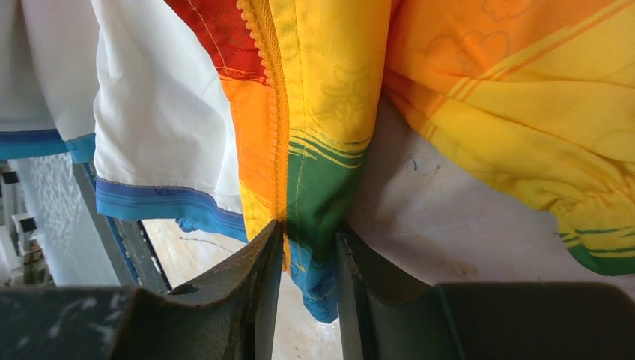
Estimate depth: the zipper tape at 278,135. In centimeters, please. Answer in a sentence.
The distance between the lens and the zipper tape at 278,135 is 11.9 cm.
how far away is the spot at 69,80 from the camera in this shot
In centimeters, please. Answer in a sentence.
The range from the camera to the spot at 69,80 is 24.2 cm.
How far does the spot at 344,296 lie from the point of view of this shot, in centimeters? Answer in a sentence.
The depth of the spot at 344,296 is 10.8 cm.
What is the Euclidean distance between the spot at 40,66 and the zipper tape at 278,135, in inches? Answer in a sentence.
distance from the spot at 40,66 to the zipper tape at 278,135 is roughly 9.1 in
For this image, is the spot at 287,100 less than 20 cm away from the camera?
yes
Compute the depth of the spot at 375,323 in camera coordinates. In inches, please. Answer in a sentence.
The spot at 375,323 appears at a camera distance of 2.4 in.
